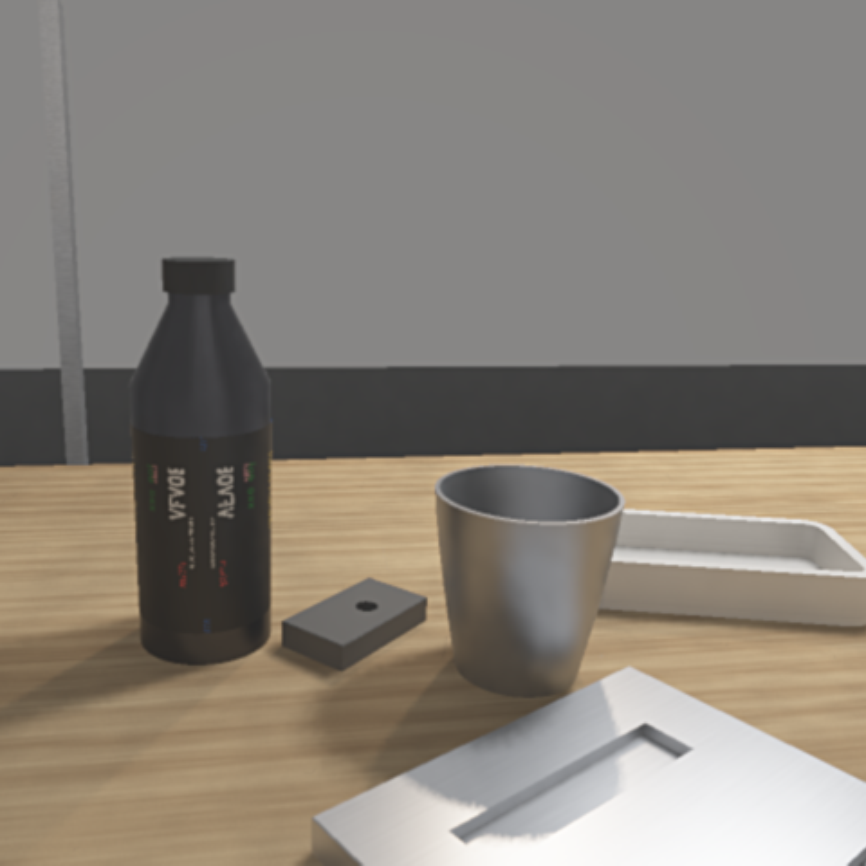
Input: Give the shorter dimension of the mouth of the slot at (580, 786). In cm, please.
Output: 2.0 cm
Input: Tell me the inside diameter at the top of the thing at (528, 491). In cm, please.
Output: 7.4 cm
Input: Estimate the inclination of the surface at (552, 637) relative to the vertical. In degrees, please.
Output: 10 deg
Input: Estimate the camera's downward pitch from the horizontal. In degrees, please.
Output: 14 deg
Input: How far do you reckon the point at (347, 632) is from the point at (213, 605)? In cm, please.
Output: 5.9 cm
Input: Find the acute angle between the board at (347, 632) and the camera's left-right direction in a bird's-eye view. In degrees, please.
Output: 56 deg
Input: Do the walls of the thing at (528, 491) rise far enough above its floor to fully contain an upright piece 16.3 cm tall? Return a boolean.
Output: false
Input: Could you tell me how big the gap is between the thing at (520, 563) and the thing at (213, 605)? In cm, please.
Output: 7.2 cm
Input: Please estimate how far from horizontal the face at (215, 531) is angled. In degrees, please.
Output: 90 deg
